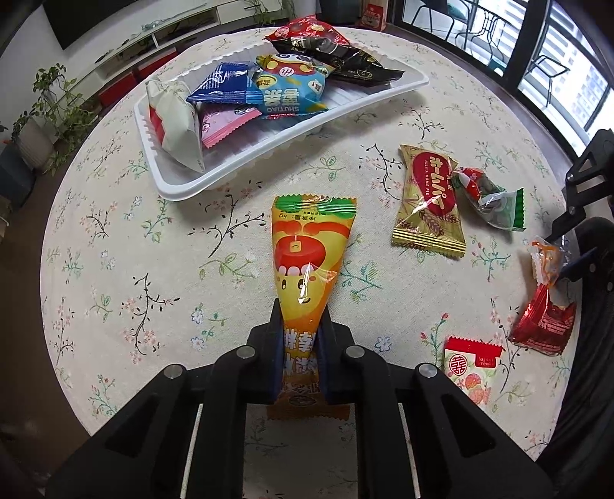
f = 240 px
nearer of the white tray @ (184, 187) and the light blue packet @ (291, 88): white tray
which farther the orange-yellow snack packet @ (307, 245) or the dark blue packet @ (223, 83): dark blue packet
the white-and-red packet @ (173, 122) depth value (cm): 12.6
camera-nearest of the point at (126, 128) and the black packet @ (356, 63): black packet @ (356, 63)
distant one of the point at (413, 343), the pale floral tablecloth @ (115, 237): pale floral tablecloth @ (115, 237)
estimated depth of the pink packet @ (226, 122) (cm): 15.2
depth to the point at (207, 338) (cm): 12.2
